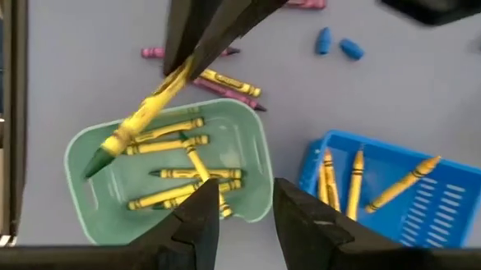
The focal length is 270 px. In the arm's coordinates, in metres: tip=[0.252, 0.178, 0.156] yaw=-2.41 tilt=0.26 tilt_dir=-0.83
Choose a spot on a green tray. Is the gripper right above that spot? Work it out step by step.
Green tray: at (248, 148)
Spot straight below the gripper: (234, 149)
Offset right in the picture ≈ 0.014 m
Offset up in the picture ≈ 0.002 m
Picture right, in the arm's axes = (cos(yaw), sin(yaw)) = (cos(-2.41), sin(-2.41)) = (-0.744, -0.668)
Picture up, in the arm's axes = (-sin(yaw), cos(yaw)) = (0.668, -0.744)
Move = offset right · picture right + offset up · picture up = 0.014 · (-0.744, -0.668) + 0.002 · (0.668, -0.744) = (-0.009, -0.011) m
New position = tip + move = (0.252, 0.178) + (-0.009, -0.011) = (0.243, 0.167) m
Distance to move = √((-0.009)² + (-0.011)²) = 0.014 m
Lined up (within 0.02 m)? 0.014 < 0.02, so yes
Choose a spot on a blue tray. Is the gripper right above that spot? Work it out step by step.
Blue tray: at (446, 208)
Spot straight below the gripper: (234, 149)
Offset right in the picture ≈ 0.200 m
Offset up in the picture ≈ -0.054 m
Picture right, in the arm's axes = (cos(yaw), sin(yaw)) = (cos(-2.41), sin(-2.41)) = (-0.744, -0.668)
Picture up, in the arm's axes = (-sin(yaw), cos(yaw)) = (0.668, -0.744)
Move = offset right · picture right + offset up · picture up = 0.200 · (-0.744, -0.668) + (-0.054) · (0.668, -0.744) = (-0.185, -0.093) m
New position = tip + move = (0.252, 0.178) + (-0.185, -0.093) = (0.067, 0.085) m
Distance to move = √((-0.185)² + (-0.093)²) = 0.207 m
Lined up (within 0.02 m)? 0.207 ≥ 0.02, so no
